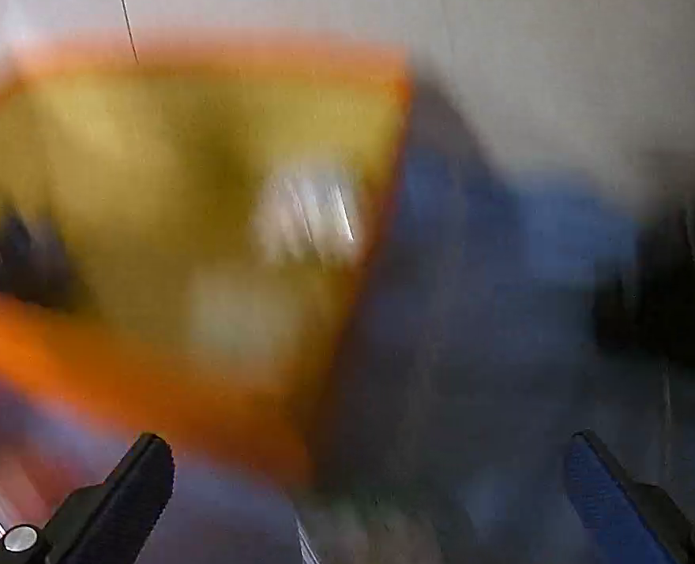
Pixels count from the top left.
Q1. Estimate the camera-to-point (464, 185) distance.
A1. 0.322 m.

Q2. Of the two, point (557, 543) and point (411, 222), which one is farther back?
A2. Point (411, 222).

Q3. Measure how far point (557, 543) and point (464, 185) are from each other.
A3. 0.232 m.

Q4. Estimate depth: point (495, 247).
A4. 0.315 m.

